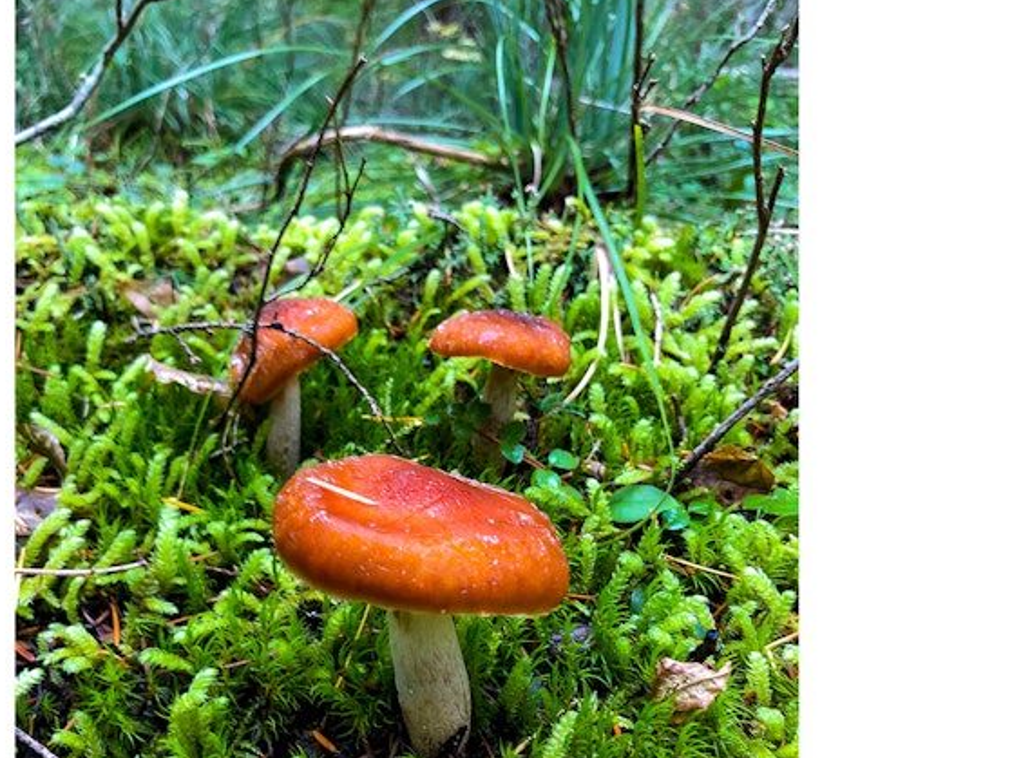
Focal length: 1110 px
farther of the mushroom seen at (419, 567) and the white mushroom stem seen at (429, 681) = white mushroom stem
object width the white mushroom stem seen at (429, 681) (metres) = 0.018
